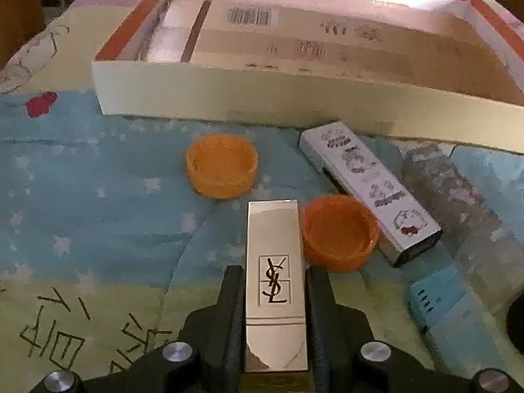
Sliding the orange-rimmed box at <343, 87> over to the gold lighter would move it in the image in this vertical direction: down.
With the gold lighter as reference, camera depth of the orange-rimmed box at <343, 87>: farther.
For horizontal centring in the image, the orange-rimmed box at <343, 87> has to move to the left.
